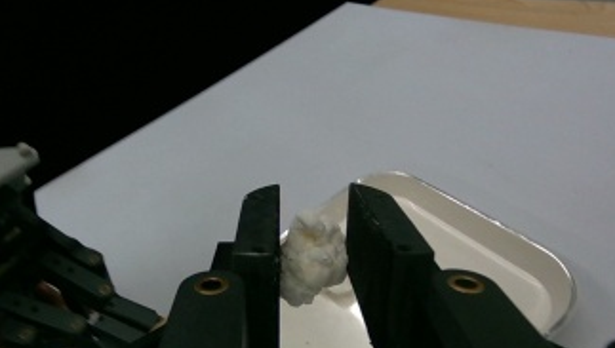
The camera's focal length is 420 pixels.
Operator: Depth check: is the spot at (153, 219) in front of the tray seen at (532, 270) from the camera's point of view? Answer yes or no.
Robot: no
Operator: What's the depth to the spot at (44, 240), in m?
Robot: 0.218 metres
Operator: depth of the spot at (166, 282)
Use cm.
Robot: 30.7 centimetres
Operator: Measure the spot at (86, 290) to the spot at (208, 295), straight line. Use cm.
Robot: 17.8 centimetres
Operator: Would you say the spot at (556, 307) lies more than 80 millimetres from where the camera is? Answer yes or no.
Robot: yes
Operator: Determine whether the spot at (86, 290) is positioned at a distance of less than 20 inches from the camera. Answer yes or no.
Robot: yes
